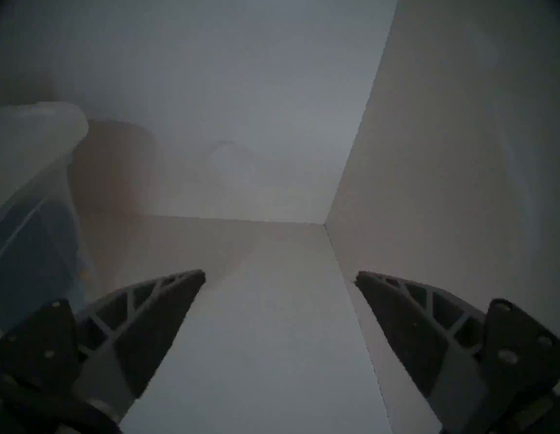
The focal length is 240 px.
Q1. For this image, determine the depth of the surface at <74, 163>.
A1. 36.1 centimeters.

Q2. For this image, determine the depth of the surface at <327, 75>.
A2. 31.6 centimeters.

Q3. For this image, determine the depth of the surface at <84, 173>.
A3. 37.6 centimeters.

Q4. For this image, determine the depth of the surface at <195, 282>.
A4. 10.1 centimeters.

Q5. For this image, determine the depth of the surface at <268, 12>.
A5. 25.7 centimeters.

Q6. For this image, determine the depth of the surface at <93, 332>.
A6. 6.2 centimeters.

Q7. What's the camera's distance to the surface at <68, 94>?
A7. 28.6 centimeters.

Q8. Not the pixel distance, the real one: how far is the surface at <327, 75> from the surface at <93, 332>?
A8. 36.8 centimeters.

